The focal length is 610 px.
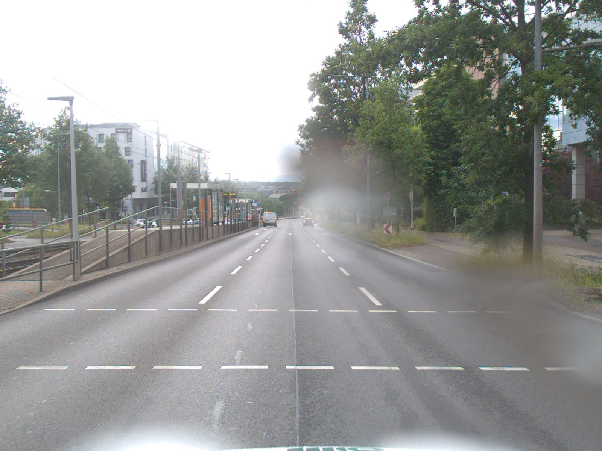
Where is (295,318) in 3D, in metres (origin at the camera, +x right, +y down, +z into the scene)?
(-0.08, 1.40, 9.64)

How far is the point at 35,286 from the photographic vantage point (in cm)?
1336

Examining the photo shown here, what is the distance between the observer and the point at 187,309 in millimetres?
10537

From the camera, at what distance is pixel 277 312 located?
33.5 feet

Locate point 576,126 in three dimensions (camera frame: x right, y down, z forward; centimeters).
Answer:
(712, -245, 1563)

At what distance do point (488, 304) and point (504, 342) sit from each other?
12.0ft

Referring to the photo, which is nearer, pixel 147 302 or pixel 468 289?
pixel 147 302

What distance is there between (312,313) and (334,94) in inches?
1376

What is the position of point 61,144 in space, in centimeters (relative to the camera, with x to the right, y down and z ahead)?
(-2830, -916, 7174)

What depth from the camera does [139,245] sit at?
21055 mm

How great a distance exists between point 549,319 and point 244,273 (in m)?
9.62

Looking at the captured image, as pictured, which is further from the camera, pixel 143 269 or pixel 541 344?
pixel 143 269

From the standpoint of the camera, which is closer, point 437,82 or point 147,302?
point 147,302

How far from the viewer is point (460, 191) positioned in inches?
1874

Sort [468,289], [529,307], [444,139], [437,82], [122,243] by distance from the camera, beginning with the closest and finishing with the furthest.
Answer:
[529,307]
[468,289]
[437,82]
[122,243]
[444,139]

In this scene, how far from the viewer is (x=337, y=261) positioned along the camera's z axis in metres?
23.3

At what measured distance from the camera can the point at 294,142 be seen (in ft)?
156

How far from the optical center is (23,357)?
6930 millimetres

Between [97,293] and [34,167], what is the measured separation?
44.3 m

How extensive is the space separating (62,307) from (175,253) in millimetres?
14445

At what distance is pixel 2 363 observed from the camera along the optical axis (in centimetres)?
665

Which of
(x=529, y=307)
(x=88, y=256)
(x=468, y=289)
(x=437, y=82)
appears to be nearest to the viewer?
(x=529, y=307)

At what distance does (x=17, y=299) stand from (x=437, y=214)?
42.9 m
